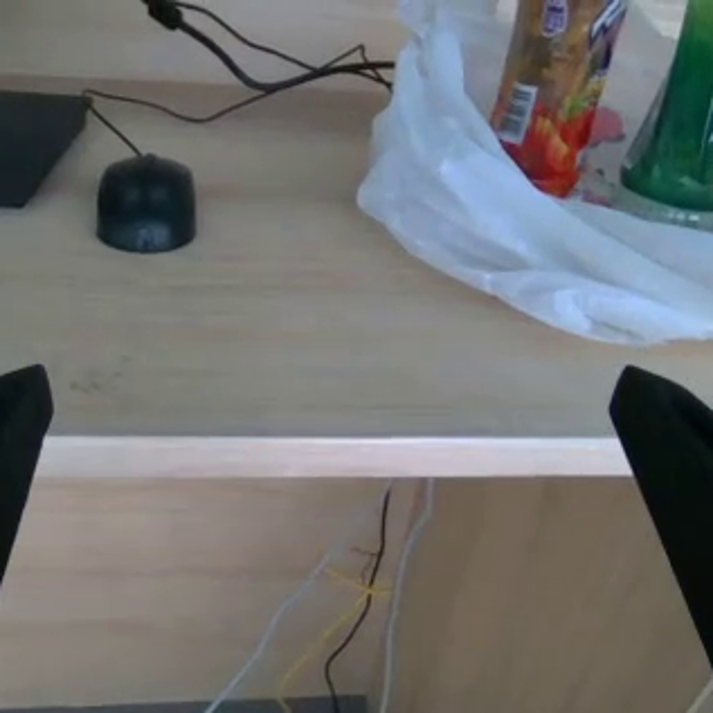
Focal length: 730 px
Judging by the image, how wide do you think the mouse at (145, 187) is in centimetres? 4.8 centimeters
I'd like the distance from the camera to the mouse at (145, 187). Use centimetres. 36.3 centimeters
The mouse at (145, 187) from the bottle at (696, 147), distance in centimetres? 30.7 centimeters
